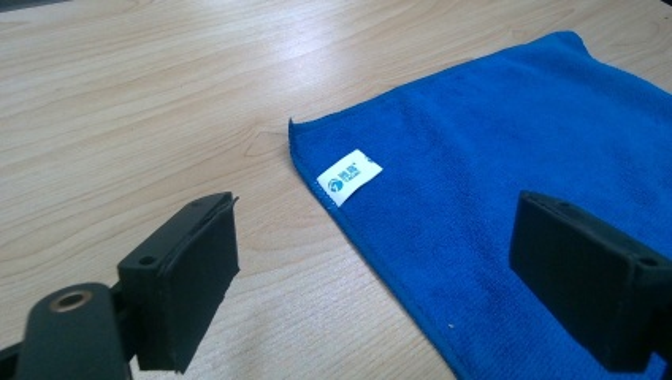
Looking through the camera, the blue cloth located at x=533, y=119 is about 246 mm away.
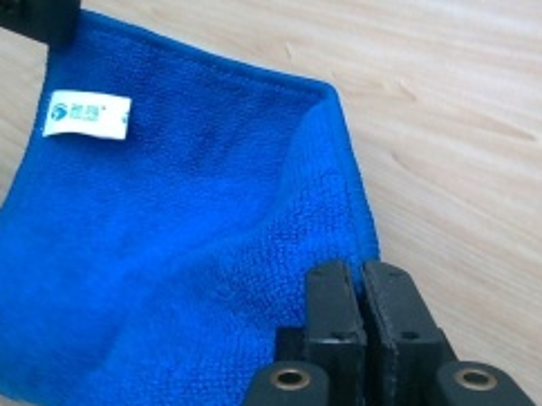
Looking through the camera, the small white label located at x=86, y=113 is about 213 mm away.
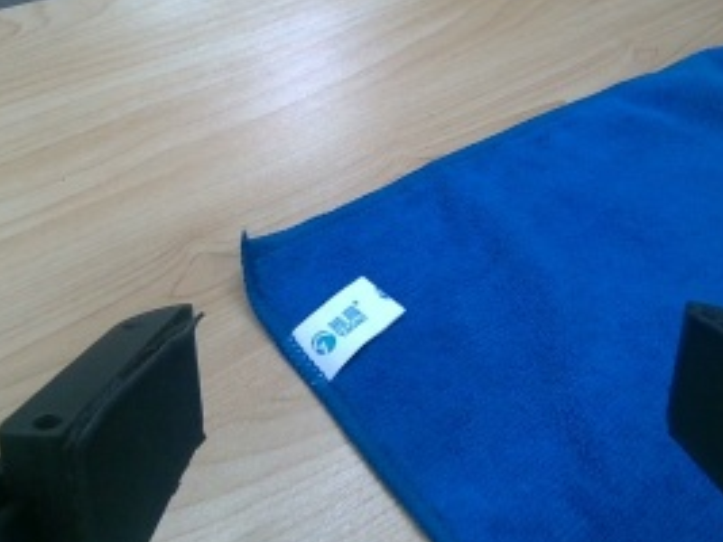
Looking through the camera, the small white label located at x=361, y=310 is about 198 mm away.
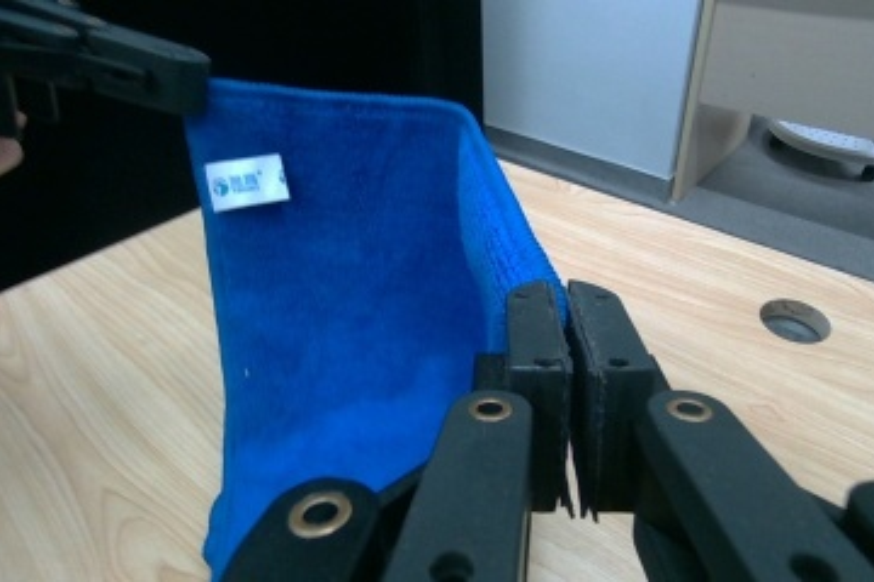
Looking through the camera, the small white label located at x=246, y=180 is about 236 mm away.
